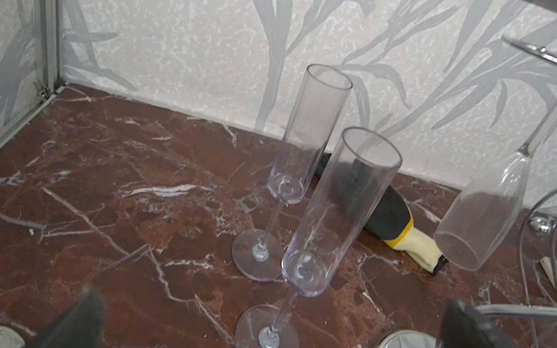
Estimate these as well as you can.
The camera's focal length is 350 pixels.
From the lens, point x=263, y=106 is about 67.4 centimetres away.
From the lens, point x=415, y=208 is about 64.8 centimetres away.
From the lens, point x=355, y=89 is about 65.7 centimetres away.
